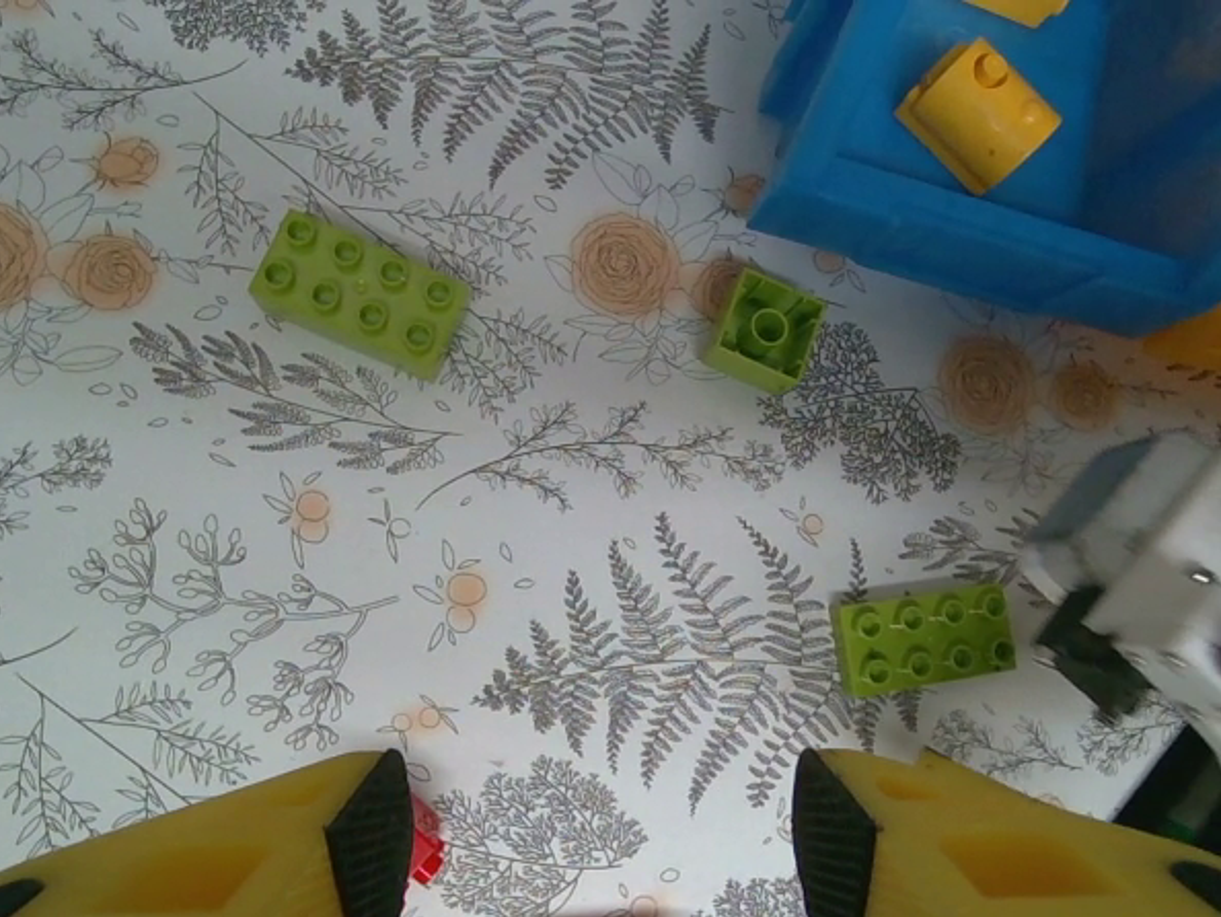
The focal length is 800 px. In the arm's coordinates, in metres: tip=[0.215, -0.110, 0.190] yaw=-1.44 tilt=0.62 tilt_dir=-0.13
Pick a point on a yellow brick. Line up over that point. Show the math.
Yellow brick: at (977, 114)
Spot straight below the gripper: (503, 676)
Gap right in the picture ≈ 0.169 m
Gap up in the picture ≈ 0.199 m
Picture right, in the arm's axes = (cos(yaw), sin(yaw)) = (cos(-1.44), sin(-1.44)) = (0.130, -0.991)
Picture up, in the arm's axes = (-sin(yaw), cos(yaw)) = (0.991, 0.130)
Move = gap right × picture right + gap up × picture up = 0.169 × (0.130, -0.991) + 0.199 × (0.991, 0.130) = (0.219, -0.142) m
New position = tip + move = (0.215, -0.110) + (0.219, -0.142) = (0.434, -0.252) m
Length of the move = √(0.219² + (-0.142)²) = 0.261 m
Lined up before the move (within 0.02 m)? 0.261 ≥ 0.02, so no
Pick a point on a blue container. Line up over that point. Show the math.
Blue container: at (991, 227)
Spot straight below the gripper: (503, 676)
Gap right in the picture ≈ 0.150 m
Gap up in the picture ≈ 0.140 m
Picture right, in the arm's axes = (cos(yaw), sin(yaw)) = (cos(-1.44), sin(-1.44)) = (0.130, -0.991)
Picture up, in the arm's axes = (-sin(yaw), cos(yaw)) = (0.991, 0.130)
Move = gap right × picture right + gap up × picture up = 0.150 × (0.130, -0.991) + 0.140 × (0.991, 0.130) = (0.158, -0.130) m
New position = tip + move = (0.215, -0.110) + (0.158, -0.130) = (0.373, -0.240) m
Length of the move = √(0.158² + (-0.130)²) = 0.205 m
Lined up before the move (within 0.02 m)? 0.205 ≥ 0.02, so no
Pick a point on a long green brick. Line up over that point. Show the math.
Long green brick: at (356, 292)
Spot straight below the gripper: (503, 676)
Gap right in the picture ≈ -0.049 m
Gap up in the picture ≈ 0.124 m
Picture right, in the arm's axes = (cos(yaw), sin(yaw)) = (cos(-1.44), sin(-1.44)) = (0.130, -0.991)
Picture up, in the arm's axes = (-sin(yaw), cos(yaw)) = (0.991, 0.130)
Move = gap right × picture right + gap up × picture up = -0.049 × (0.130, -0.991) + 0.124 × (0.991, 0.130) = (0.117, 0.065) m
New position = tip + move = (0.215, -0.110) + (0.117, 0.065) = (0.332, -0.045) m
Length of the move = √(0.117² + 0.065²) = 0.134 m
Lined up before the move (within 0.02 m)? 0.134 ≥ 0.02, so no
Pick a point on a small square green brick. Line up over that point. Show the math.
Small square green brick: at (765, 329)
Spot straight below the gripper: (503, 676)
Gap right in the picture ≈ 0.089 m
Gap up in the picture ≈ 0.117 m
Picture right, in the arm's axes = (cos(yaw), sin(yaw)) = (cos(-1.44), sin(-1.44)) = (0.130, -0.991)
Picture up, in the arm's axes = (-sin(yaw), cos(yaw)) = (0.991, 0.130)
Move = gap right × picture right + gap up × picture up = 0.089 × (0.130, -0.991) + 0.117 × (0.991, 0.130) = (0.128, -0.073) m
New position = tip + move = (0.215, -0.110) + (0.128, -0.073) = (0.343, -0.183) m
Length of the move = √(0.128² + (-0.073)²) = 0.147 m
Lined up before the move (within 0.02 m)? 0.147 ≥ 0.02, so no
